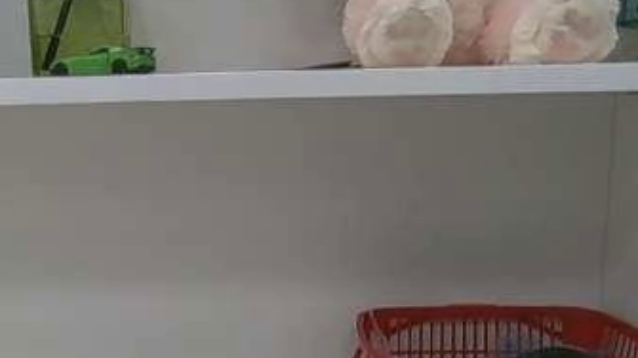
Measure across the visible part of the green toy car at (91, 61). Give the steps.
Real size ≈ 7.2 cm
Edges: (56, 61), (155, 61)
Size in the image = 155 - 56 = 99 px
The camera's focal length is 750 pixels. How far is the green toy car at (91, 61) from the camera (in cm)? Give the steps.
Distance from the camera = focal length · real size / size in the image = 750 · 7.2 / 99 = 54.5 cm
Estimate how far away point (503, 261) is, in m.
0.758
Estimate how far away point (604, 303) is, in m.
0.747
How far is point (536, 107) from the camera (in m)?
0.729
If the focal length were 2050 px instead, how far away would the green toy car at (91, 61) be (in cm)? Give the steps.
Distance from the camera = focal length · real size / size in the image = 2050 · 7.2 / 99 = 149.1 cm
